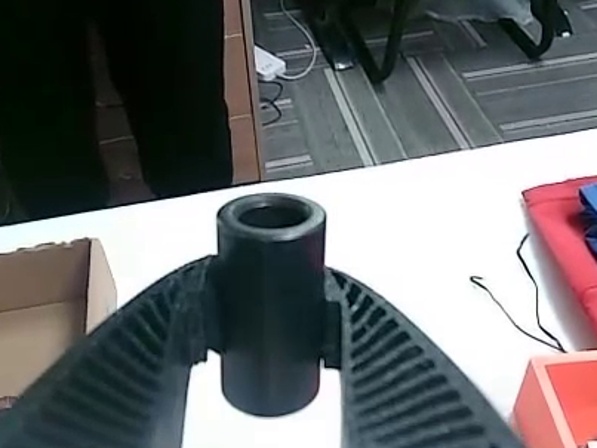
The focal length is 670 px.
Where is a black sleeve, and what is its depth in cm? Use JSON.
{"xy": [271, 249], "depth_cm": 12.6}
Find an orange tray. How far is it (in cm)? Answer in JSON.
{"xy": [553, 396], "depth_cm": 30.0}
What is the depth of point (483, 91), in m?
1.586
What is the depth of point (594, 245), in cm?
40.3
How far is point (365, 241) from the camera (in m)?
0.436
